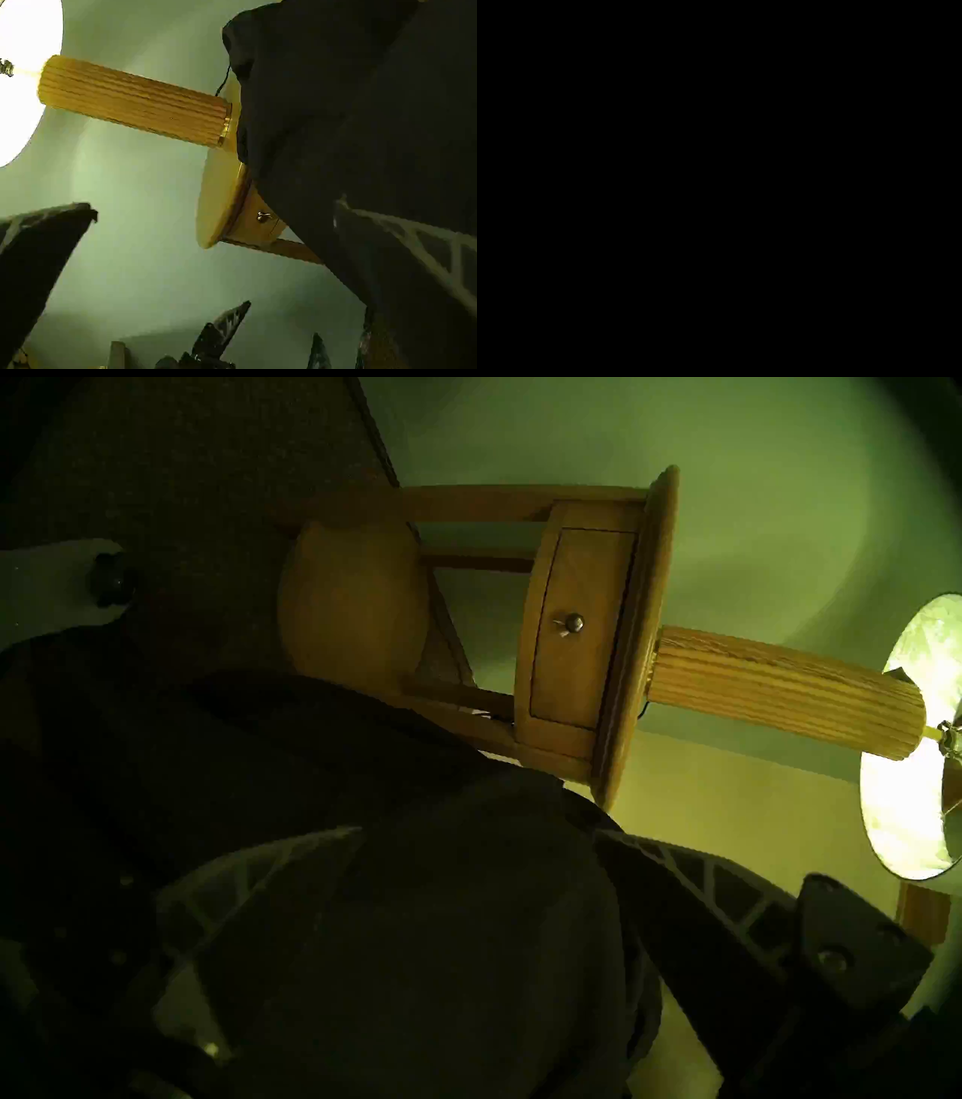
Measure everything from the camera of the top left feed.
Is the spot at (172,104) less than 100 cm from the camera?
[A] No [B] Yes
[B]
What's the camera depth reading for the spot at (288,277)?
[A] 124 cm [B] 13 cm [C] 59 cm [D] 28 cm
[A]
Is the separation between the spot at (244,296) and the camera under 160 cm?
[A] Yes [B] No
[A]
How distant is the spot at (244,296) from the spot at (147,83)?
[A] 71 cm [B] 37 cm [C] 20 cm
[A]
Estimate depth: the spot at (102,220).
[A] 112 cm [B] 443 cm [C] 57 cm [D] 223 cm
[A]
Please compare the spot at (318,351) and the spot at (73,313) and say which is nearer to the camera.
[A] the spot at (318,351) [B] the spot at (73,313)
[A]
